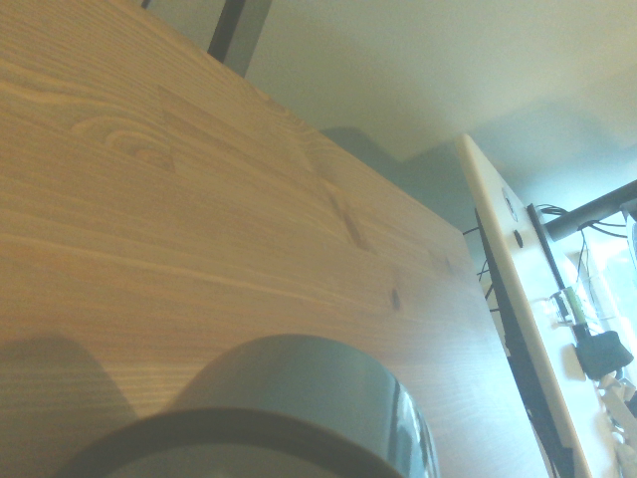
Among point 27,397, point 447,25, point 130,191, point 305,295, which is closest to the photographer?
point 27,397

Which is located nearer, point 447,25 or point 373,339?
point 373,339

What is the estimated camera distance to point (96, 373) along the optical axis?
0.166 meters

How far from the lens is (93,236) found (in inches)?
7.23

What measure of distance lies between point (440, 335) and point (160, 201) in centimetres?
29.6

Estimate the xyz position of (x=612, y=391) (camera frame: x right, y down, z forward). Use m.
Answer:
(0.528, 0.260, 1.081)

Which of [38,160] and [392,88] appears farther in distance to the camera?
[392,88]

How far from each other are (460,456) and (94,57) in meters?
0.321

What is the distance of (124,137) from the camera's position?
21.4 cm

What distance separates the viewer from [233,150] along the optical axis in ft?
0.910

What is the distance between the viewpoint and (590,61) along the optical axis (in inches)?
33.47

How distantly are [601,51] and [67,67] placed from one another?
0.816m

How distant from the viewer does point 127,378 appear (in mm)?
175

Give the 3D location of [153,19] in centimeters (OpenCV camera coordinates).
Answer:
(-7.0, -9.8, 26.2)

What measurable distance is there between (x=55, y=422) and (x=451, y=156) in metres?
0.944

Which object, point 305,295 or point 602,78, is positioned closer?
point 305,295

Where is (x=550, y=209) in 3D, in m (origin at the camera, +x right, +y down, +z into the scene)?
(0.504, -0.078, 1.298)

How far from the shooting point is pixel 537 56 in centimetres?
81.7

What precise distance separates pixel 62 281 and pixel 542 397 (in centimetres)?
78.3

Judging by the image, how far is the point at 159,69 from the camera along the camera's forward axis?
250 millimetres

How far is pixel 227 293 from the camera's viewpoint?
233 millimetres

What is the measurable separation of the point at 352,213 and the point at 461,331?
189 millimetres

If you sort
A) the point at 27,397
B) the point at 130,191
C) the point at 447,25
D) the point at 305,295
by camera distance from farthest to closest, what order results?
the point at 447,25, the point at 305,295, the point at 130,191, the point at 27,397
